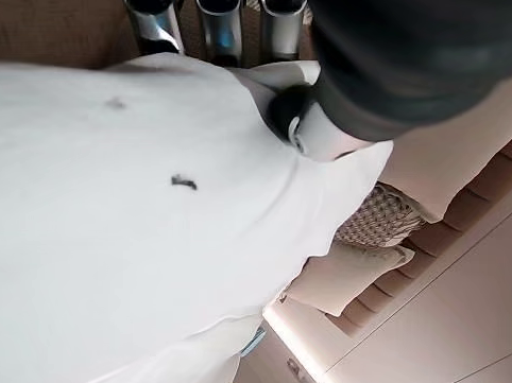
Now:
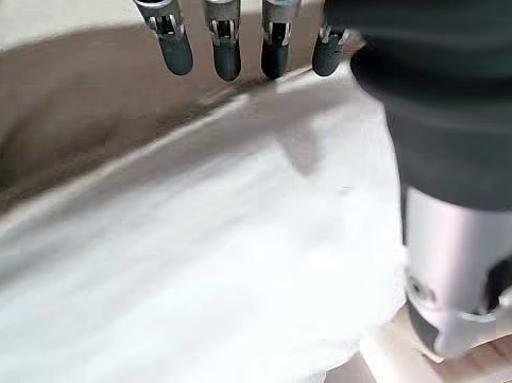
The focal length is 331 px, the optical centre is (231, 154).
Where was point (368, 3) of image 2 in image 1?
on the gripper
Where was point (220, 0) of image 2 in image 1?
moved
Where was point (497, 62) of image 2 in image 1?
on the gripper
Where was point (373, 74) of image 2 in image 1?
on the gripper
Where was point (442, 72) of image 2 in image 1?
on the gripper
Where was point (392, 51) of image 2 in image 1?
on the gripper
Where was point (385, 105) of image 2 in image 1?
on the gripper
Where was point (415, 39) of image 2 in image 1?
on the gripper
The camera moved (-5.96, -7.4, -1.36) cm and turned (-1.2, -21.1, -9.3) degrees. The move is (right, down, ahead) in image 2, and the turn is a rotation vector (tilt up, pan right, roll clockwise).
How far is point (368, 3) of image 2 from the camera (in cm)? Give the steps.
Same point in image 1: it moves with the camera, so can't triangulate
Depth by eye: about 6.5 cm
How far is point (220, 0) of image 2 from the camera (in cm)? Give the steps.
Same point in image 1: it moved, so can't triangulate
Depth by eye: about 13.5 cm
